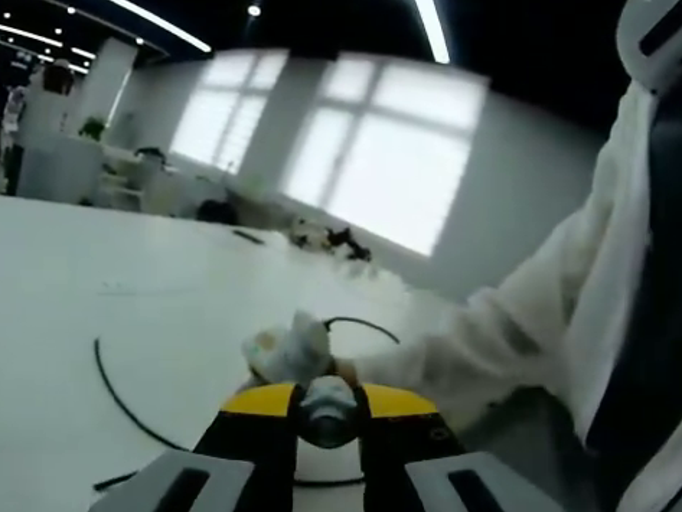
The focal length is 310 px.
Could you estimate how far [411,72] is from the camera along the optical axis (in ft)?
8.061

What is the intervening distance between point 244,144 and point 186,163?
101.3cm

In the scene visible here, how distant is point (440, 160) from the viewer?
2403 millimetres

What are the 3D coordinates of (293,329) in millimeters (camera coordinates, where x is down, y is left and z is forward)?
(67, 43, 271)

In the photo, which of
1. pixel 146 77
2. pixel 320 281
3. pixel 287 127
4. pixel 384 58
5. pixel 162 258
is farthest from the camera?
pixel 146 77

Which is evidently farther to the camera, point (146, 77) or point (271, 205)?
point (146, 77)

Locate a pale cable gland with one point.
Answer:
(325, 398)

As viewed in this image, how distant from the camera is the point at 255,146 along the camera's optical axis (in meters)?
3.113

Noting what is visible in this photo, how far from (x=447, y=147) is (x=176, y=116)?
3.715 meters

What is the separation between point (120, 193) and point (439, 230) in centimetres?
267.0

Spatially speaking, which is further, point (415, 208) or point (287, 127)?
point (287, 127)

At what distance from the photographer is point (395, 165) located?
2555 mm

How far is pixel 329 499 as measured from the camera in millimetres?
283

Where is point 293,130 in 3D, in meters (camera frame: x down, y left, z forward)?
(-1.295, 0.483, 2.943)

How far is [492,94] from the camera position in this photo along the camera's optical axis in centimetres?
217.3

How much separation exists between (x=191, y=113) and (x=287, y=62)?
1.601 meters

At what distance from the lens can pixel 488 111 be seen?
2.206m

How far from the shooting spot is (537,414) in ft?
0.842
